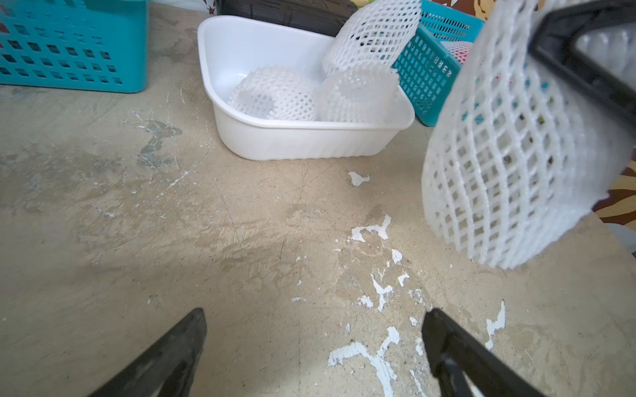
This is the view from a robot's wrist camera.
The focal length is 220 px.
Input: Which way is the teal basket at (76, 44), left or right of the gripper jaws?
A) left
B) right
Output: A) left
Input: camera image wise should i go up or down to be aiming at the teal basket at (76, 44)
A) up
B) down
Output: A) up
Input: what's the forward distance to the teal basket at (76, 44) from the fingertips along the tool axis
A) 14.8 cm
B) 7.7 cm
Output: A) 14.8 cm
